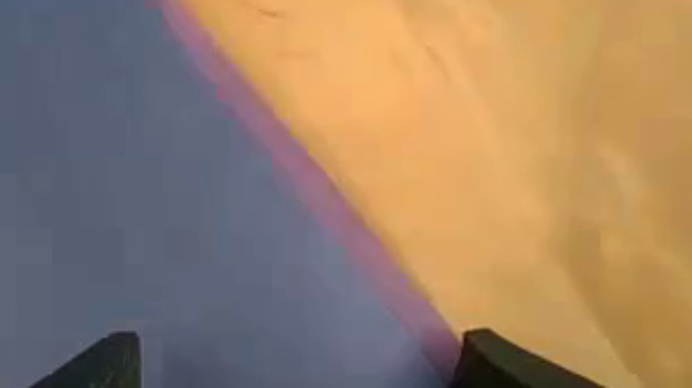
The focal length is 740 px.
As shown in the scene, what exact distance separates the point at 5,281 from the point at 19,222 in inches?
0.48

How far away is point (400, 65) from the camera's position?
0.127 m

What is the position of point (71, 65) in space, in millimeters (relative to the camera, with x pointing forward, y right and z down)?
(145, -56, -26)

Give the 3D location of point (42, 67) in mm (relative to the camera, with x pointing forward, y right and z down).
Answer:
(147, -63, -26)

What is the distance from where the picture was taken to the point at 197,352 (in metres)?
0.126

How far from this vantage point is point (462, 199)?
0.393 feet

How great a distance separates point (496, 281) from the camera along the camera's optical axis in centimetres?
11.6

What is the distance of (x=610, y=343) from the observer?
0.110 metres

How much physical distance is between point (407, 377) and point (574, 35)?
58mm

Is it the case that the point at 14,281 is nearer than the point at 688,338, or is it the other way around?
the point at 688,338

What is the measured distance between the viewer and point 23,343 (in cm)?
13.6

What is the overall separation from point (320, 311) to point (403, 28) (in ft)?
0.161

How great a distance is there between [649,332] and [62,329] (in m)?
0.099

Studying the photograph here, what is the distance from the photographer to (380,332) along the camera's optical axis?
119 mm

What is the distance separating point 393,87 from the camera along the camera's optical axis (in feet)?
0.414

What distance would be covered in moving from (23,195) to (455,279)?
8.6cm

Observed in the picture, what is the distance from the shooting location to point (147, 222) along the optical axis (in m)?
0.134

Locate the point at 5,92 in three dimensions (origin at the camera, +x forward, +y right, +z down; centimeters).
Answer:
(14.8, -7.1, -2.2)

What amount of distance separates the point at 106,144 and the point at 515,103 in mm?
75
